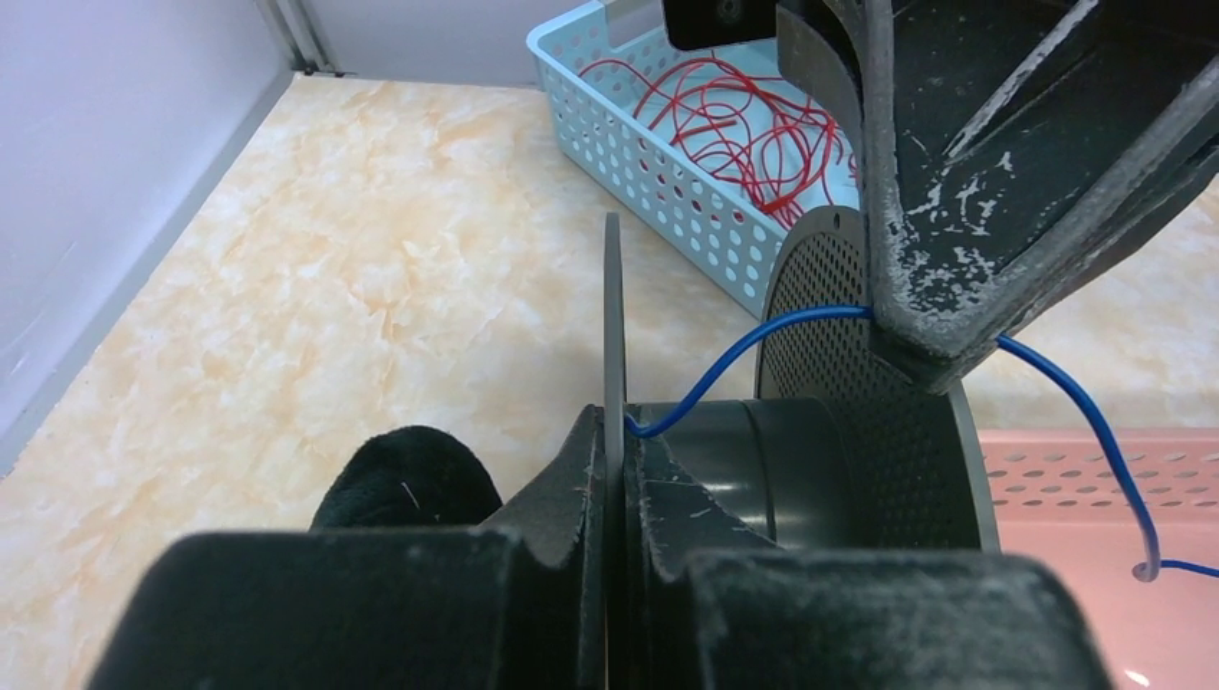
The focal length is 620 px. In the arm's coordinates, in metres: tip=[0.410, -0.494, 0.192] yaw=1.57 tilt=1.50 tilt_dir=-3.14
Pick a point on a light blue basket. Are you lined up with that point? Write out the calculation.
Light blue basket: at (709, 222)
Spot straight below the gripper: (651, 599)
Offset right in the image: about 0.039 m
Offset up in the image: about 0.181 m
Image right, in the arm's axes = (cos(yaw), sin(yaw)) = (cos(1.57), sin(1.57)) = (0.001, 1.000)
Image up, in the arm's axes = (-sin(yaw), cos(yaw)) = (-1.000, 0.001)
Move = offset right * image right + offset up * image up = 0.039 * (0.001, 1.000) + 0.181 * (-1.000, 0.001) = (-0.181, 0.039) m
Target = tip + move = (0.410, -0.494) + (-0.181, 0.039) = (0.229, -0.455) m
Distance to move = sqrt((-0.181)^2 + 0.039^2) = 0.185 m
Lined up (within 0.02 m)? 0.185 >= 0.02, so no
